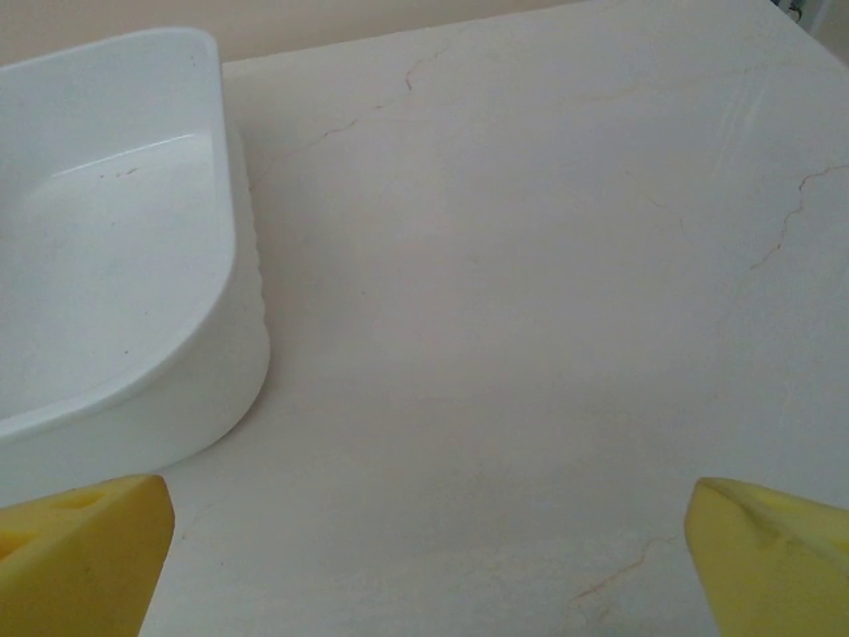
What lateral correction lines the TCP up with the white tray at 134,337? (Unit: inches) Answer in JSON. Positive means right. Answer: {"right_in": -5.1}
Along the gripper's forward direction, how far do the fingertips have left to the white tray? (Unit: inches) Answer in JSON. Answer: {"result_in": 5.1}
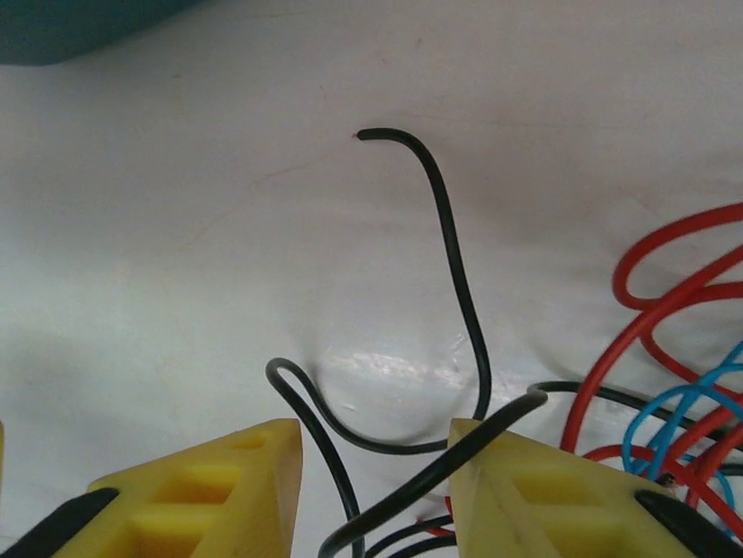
What lateral correction lines the TCP up with the teal bin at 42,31? (Unit: inches) Answer in JSON. Count right as positive. Answer: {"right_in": -3.4}
Along the gripper's forward direction, how far do the fingertips have left to the teal bin? (Unit: inches) Answer in JSON. Answer: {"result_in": 2.5}
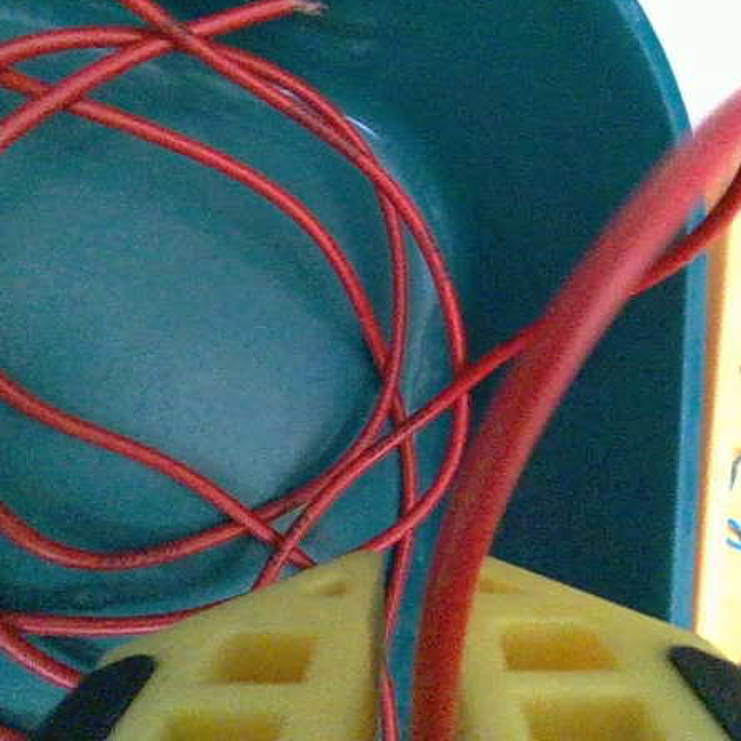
What lateral correction lines the TCP up with the dark teal plastic tub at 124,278? (Unit: inches) Answer in JSON. Use signs: + is right. Answer: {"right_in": -2.1}
Along the gripper's forward direction, how far do the fingertips have left to the dark teal plastic tub? (Unit: inches) Answer in JSON. Answer: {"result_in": 1.8}
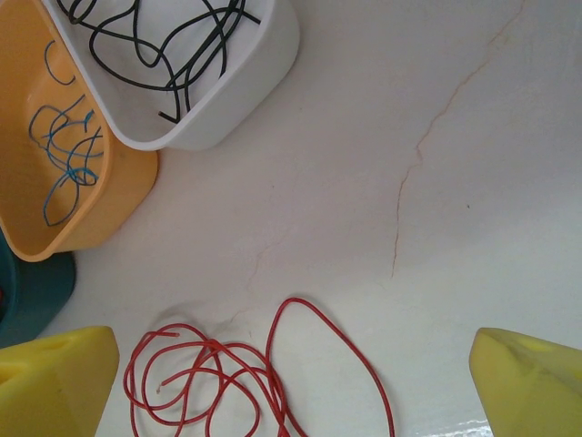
What lateral correction lines the TCP up with the white plastic bin at 261,49? (Unit: inches) Answer in JSON. Use signs: + is right. Answer: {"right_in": -0.8}
Along the gripper's forward direction, how far do the fingertips have left to the white plastic bin at 261,49? (Unit: inches) Answer in JSON. Answer: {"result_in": 6.9}
